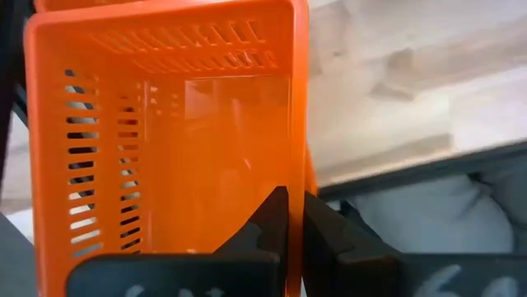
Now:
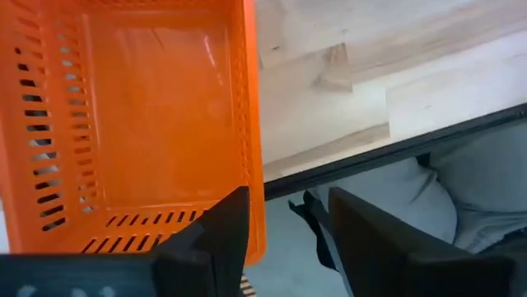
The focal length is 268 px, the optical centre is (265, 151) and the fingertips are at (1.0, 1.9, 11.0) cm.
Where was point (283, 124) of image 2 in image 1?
[336, 132]
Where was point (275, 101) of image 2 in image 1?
[330, 107]
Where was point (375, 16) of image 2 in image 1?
[446, 20]
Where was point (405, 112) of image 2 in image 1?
[469, 124]
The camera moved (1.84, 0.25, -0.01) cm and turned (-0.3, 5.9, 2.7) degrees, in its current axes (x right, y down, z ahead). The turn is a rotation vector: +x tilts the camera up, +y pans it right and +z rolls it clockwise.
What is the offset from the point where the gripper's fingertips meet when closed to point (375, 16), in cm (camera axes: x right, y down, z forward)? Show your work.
Match in image 1: (446, 20)
Lens distortion: small
Corrected for the turn = (446, 20) rotated by (0.3, -5.9, -2.7) degrees = (403, 19)
Disparity in x = 403 - 375 = 28 px
Pixels from centre = 403 - 265 = 138 px
Depth = (focal length · move right - pixels from centre · move ahead) / disparity = (268 · 1.84 - 138 · (-0.01)) / 28 = (493.12 - (-1.38)) / 28 = 494.5 / 28 = 17.7 cm
Right of the camera ≈ 7.3 cm
Down from the camera ≈ -9.1 cm
From the fingertips = (right, down, depth) - fingertips = (7.3, -9.1, 17.7) - (1.0, 1.9, 11.0) = (6.3, -11.0, 6.7) cm
Between the fingers? no
